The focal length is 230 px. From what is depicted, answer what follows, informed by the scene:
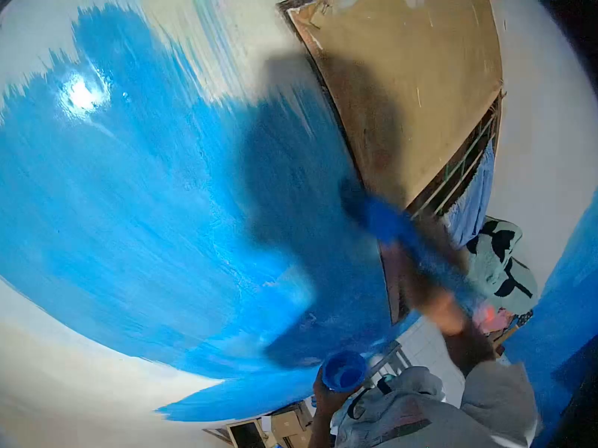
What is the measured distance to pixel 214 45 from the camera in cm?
14.3

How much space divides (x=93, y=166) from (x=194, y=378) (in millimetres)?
563

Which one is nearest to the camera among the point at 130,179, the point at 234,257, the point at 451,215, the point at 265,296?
the point at 130,179

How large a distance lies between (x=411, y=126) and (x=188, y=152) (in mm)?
333

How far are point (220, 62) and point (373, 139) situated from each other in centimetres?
22.3

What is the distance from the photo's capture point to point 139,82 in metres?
0.128

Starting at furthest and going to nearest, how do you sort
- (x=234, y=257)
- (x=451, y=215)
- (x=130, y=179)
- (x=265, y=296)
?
(x=451, y=215) → (x=265, y=296) → (x=234, y=257) → (x=130, y=179)

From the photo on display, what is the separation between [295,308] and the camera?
0.466 metres

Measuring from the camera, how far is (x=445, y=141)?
0.401 m

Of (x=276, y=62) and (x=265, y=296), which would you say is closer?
(x=276, y=62)

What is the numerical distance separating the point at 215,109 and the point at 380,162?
0.248 m

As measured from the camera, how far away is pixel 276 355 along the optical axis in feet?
1.950

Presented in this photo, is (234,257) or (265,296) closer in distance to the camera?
(234,257)

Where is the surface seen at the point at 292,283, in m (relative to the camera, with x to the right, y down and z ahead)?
(-0.010, 0.107, 0.402)

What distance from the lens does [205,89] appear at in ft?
0.538

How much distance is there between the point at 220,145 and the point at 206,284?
0.193 m

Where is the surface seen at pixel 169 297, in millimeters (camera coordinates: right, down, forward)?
(-177, 104, 269)

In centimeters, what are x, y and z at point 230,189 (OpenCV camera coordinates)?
(-7.3, -3.7, 23.6)

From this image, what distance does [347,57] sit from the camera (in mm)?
208

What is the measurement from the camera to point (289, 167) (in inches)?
10.13

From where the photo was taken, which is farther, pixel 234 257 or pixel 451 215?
pixel 451 215

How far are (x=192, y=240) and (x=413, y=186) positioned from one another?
405 mm

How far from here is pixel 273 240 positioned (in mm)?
310
